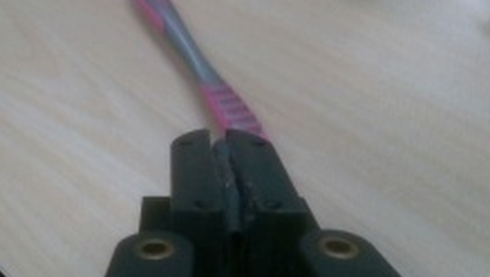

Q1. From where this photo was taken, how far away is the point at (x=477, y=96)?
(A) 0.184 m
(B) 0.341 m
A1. (A)

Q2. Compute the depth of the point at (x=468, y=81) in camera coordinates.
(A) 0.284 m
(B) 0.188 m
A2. (B)

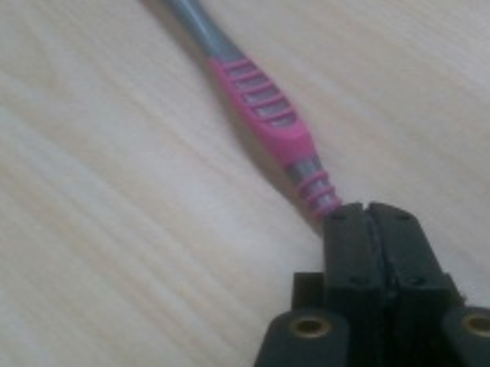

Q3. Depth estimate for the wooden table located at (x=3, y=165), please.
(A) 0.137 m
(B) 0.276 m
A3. (A)

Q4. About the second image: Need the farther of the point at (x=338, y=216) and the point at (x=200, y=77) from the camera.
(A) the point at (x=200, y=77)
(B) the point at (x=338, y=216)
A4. (A)

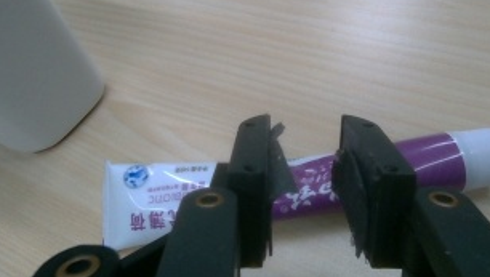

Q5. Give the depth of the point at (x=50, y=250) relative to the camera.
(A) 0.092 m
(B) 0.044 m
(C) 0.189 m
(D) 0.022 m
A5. (C)

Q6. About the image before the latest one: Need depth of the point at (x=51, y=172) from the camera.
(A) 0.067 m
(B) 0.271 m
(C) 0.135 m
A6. (C)

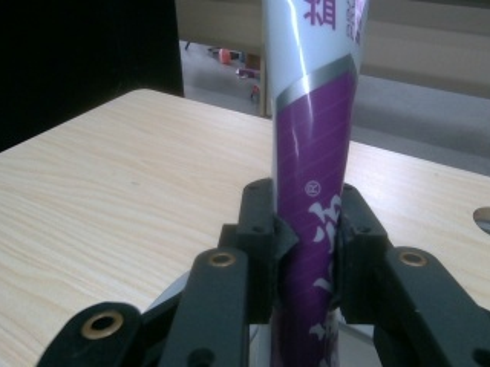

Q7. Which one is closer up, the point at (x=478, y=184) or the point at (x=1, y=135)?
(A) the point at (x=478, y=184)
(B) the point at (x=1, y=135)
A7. (A)

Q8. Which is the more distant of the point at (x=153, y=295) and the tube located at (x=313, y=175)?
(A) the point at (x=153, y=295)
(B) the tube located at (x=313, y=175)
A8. (A)

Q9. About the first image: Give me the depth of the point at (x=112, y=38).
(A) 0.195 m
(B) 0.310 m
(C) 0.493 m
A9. (A)

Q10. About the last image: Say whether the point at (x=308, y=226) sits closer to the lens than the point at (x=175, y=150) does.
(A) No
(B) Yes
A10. (B)

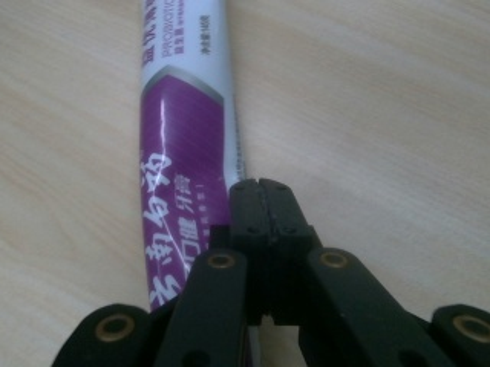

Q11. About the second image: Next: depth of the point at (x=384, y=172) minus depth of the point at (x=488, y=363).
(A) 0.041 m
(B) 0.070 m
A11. (B)

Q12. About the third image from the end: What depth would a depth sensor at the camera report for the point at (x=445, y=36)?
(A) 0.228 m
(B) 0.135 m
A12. (A)

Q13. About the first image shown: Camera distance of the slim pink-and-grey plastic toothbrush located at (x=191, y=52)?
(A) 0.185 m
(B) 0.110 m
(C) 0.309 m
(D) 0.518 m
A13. (A)

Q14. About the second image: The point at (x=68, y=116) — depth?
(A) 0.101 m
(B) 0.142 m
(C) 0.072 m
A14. (B)

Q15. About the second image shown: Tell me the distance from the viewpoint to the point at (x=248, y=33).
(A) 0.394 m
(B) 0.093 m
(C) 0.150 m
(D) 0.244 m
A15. (C)

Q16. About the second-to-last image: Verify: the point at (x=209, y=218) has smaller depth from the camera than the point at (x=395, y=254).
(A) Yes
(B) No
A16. (B)

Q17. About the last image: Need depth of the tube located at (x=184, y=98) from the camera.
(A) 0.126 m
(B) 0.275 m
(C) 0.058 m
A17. (A)

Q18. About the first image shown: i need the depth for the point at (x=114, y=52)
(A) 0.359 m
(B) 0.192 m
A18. (B)

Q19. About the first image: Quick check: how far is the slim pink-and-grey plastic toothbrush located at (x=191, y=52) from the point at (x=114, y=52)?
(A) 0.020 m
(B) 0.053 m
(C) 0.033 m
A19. (C)

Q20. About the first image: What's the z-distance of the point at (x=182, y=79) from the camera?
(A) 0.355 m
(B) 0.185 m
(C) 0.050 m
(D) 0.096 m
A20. (B)

